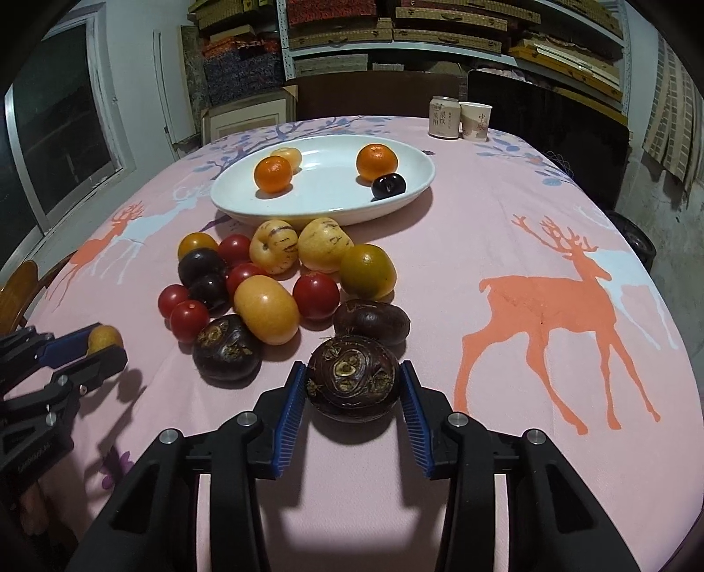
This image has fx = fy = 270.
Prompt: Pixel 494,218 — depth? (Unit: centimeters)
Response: I'd say 24.3 cm.

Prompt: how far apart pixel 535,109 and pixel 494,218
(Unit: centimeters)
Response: Around 300.1 cm, point to point.

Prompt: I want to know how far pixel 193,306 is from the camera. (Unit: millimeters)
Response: Close to 154 mm.

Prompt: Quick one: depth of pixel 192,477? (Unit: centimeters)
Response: I'd estimate 5.9 cm.

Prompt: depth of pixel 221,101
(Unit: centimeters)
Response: Pixel 221,101 sits about 121.7 cm away.

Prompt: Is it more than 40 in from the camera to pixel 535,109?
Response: yes

